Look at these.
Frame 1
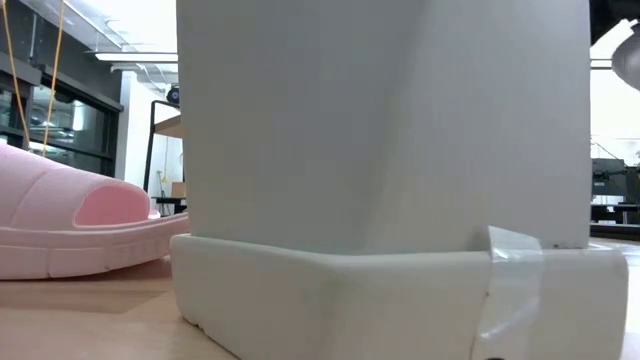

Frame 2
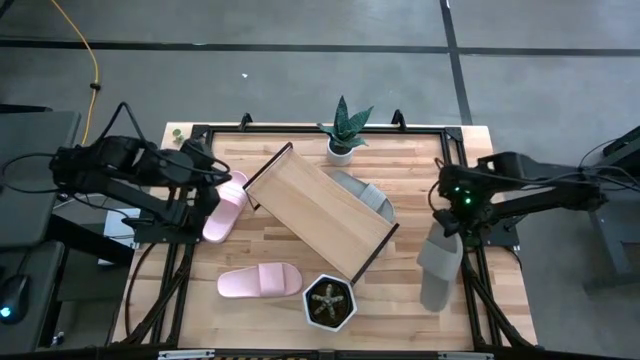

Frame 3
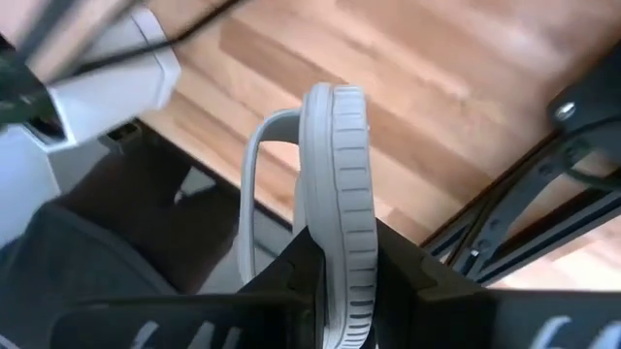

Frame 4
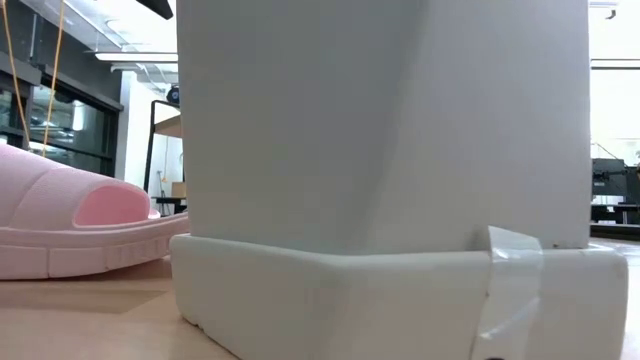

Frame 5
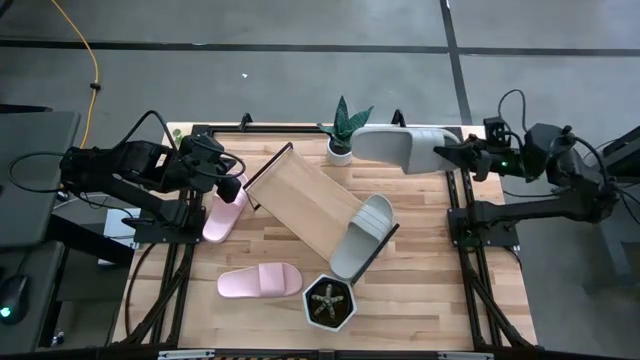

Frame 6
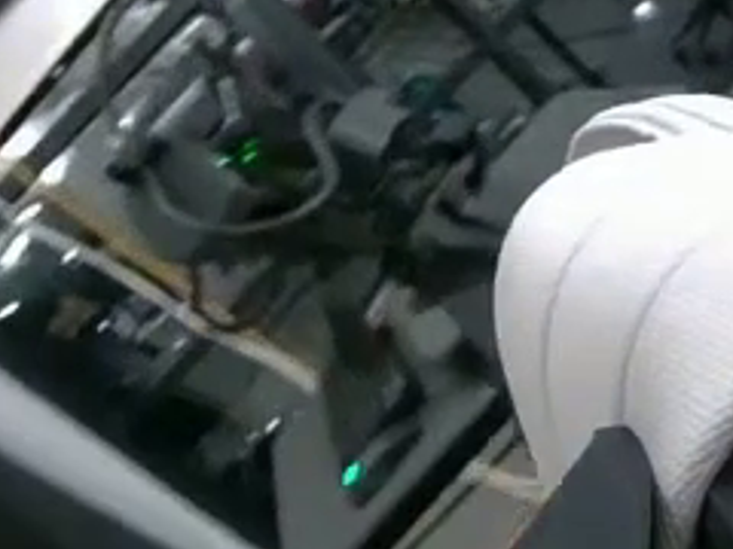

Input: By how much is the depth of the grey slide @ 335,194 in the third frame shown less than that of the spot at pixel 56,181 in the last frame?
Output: 3.743 meters
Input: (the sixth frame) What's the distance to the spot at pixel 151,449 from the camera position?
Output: approximately 4.022 meters
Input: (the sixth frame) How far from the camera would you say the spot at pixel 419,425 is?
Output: approximately 1.260 meters
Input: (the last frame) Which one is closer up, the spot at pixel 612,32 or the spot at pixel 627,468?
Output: the spot at pixel 627,468
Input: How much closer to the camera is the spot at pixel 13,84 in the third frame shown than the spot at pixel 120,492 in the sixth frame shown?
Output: 3.647 meters
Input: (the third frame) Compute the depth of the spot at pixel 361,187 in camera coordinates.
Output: approximately 0.088 meters
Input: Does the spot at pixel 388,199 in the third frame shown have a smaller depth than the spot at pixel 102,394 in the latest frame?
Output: yes
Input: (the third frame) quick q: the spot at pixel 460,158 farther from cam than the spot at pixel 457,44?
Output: yes
